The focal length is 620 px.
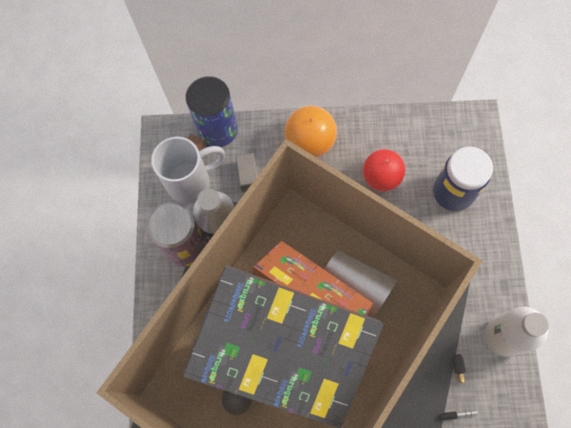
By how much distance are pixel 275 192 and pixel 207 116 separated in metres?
0.15

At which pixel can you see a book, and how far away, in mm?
(283, 347), 777 mm

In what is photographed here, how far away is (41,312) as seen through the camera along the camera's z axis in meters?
1.68

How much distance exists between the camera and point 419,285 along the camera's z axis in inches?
37.05

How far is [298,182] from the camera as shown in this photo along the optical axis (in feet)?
3.08

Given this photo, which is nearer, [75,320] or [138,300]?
[138,300]

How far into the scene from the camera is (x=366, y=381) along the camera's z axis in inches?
35.45

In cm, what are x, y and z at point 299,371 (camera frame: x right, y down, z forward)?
(1.7, 19.8, 78.2)

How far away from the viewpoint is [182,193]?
951 mm

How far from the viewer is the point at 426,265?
2.976 feet

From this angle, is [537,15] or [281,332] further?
[537,15]

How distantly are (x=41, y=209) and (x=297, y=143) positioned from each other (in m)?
1.08

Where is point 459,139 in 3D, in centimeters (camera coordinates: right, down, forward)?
(28.3, -12.2, 101.6)

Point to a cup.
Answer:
[362,279]

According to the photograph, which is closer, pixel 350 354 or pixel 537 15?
pixel 350 354

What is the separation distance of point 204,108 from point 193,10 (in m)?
0.23

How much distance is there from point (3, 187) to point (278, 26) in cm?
109.8

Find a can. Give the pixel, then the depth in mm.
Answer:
(212, 110), 909 mm

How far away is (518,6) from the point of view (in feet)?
6.33

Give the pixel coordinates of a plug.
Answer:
(456, 414)

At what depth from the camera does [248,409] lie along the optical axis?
89.4 cm
